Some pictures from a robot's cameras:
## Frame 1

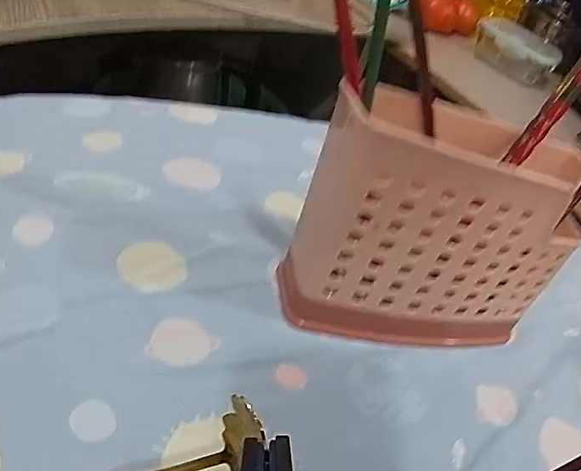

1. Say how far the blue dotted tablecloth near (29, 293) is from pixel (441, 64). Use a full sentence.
Measured in 3D, the distance from the blue dotted tablecloth near (29, 293) to pixel (441, 64) is 678 mm.
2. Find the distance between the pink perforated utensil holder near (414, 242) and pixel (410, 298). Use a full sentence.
The actual distance between the pink perforated utensil holder near (414, 242) and pixel (410, 298) is close to 47 mm.
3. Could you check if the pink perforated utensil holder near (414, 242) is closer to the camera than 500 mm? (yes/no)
yes
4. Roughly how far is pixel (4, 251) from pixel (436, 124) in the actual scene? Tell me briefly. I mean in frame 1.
Pixel (4, 251) and pixel (436, 124) are 293 mm apart.
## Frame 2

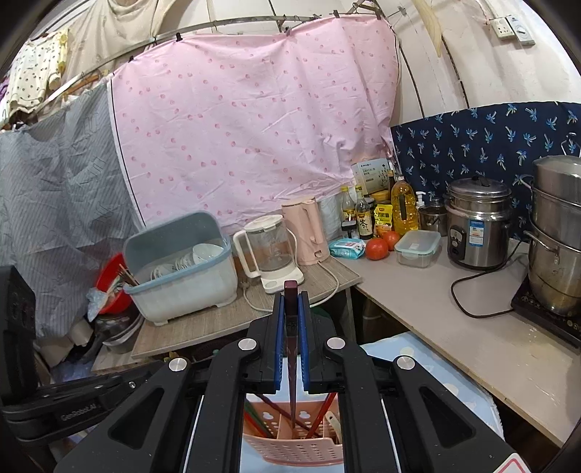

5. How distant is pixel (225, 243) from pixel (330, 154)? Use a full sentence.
Taking depth into account, pixel (330, 154) and pixel (225, 243) are 645 mm apart.
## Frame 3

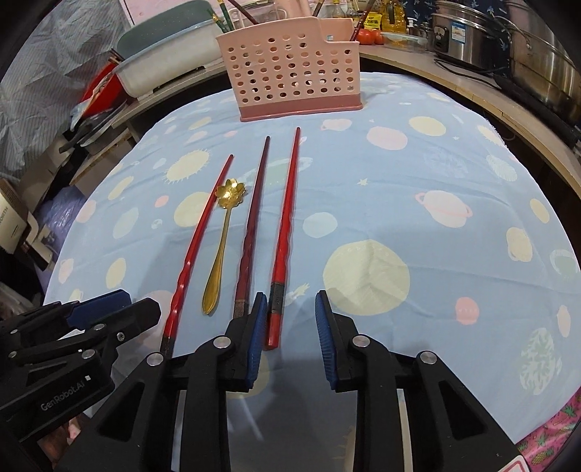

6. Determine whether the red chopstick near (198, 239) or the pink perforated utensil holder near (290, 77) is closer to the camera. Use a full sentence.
Checking the red chopstick near (198, 239) against the pink perforated utensil holder near (290, 77), the one with less depth is the red chopstick.
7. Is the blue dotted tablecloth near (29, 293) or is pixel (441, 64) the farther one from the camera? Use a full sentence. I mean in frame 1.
Measured from the camera, the farther of the blue dotted tablecloth near (29, 293) and pixel (441, 64) is pixel (441, 64).
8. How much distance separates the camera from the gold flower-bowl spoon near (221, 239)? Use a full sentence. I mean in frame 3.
Measured from the camera, the gold flower-bowl spoon near (221, 239) is 173 mm away.
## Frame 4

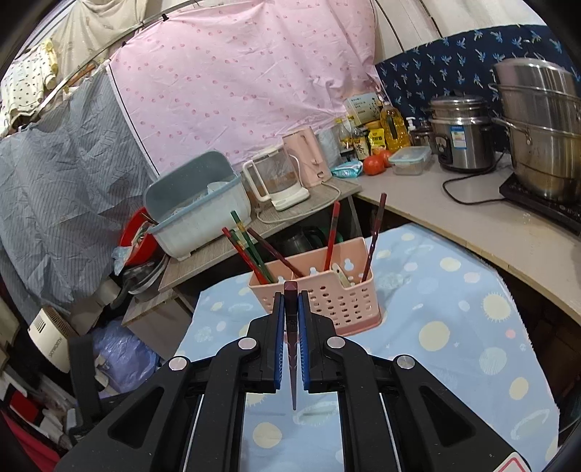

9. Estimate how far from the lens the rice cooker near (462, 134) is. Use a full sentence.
The photo places the rice cooker near (462, 134) at a depth of 500 mm.
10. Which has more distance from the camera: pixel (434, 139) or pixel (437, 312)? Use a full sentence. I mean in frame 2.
Of pixel (437, 312) and pixel (434, 139), the one with the larger depth is pixel (434, 139).
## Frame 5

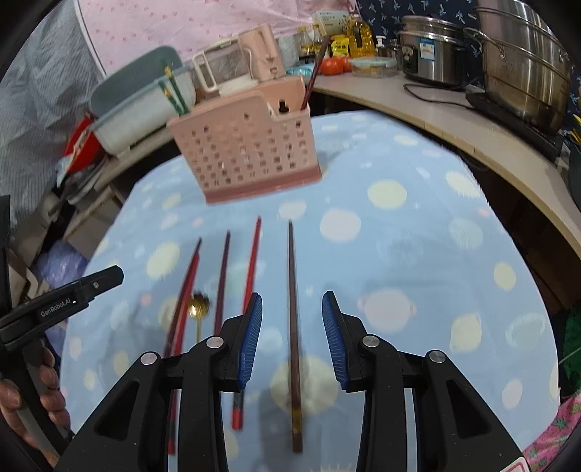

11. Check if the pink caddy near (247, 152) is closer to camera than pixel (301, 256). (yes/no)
no
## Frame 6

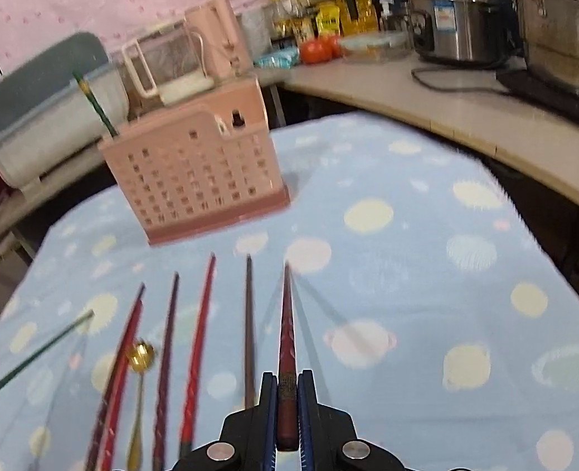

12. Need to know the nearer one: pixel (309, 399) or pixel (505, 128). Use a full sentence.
In the depth comparison of pixel (309, 399) and pixel (505, 128), the closer one is pixel (309, 399).
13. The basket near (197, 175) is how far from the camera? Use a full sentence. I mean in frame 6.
Judging by eye, the basket near (197, 175) is 372 mm from the camera.
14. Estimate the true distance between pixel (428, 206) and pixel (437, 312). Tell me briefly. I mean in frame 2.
Pixel (428, 206) and pixel (437, 312) sit about 582 mm from each other.
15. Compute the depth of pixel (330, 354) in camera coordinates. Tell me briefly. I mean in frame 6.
The z-distance from the camera to pixel (330, 354) is 241 mm.
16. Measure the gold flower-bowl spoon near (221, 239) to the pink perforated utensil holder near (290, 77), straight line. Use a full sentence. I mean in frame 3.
The real-world distance between the gold flower-bowl spoon near (221, 239) and the pink perforated utensil holder near (290, 77) is approximately 237 mm.
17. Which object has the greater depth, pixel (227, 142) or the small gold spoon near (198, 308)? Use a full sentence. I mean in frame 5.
As for pixel (227, 142) and the small gold spoon near (198, 308), the farther away is pixel (227, 142).
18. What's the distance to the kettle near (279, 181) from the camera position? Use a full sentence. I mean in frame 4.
Judging by eye, the kettle near (279, 181) is 845 mm from the camera.
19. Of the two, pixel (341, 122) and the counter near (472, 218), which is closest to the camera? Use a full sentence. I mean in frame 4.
Between pixel (341, 122) and the counter near (472, 218), the one that comes first in depth is the counter near (472, 218).
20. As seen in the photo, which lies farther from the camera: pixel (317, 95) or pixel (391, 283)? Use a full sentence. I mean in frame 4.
Looking at pixel (317, 95) and pixel (391, 283), the one further back is pixel (317, 95).
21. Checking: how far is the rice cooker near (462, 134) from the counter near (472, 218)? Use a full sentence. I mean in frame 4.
The distance separating the rice cooker near (462, 134) and the counter near (472, 218) is roughly 318 mm.
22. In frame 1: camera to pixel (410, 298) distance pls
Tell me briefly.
From the lens, pixel (410, 298) is about 324 mm away.
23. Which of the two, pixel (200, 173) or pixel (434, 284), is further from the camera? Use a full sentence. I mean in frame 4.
As for pixel (200, 173) and pixel (434, 284), the farther away is pixel (200, 173).
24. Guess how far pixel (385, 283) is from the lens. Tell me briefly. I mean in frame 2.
Pixel (385, 283) lies at roughly 670 mm from the camera.
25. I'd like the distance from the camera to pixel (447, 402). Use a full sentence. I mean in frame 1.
The estimated depth of pixel (447, 402) from the camera is 319 mm.
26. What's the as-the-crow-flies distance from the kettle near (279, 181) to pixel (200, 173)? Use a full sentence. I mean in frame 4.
The real-world distance between the kettle near (279, 181) and pixel (200, 173) is approximately 359 mm.
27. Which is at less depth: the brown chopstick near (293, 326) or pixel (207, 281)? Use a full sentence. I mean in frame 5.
Of the brown chopstick near (293, 326) and pixel (207, 281), the lower depth value goes to the brown chopstick near (293, 326).
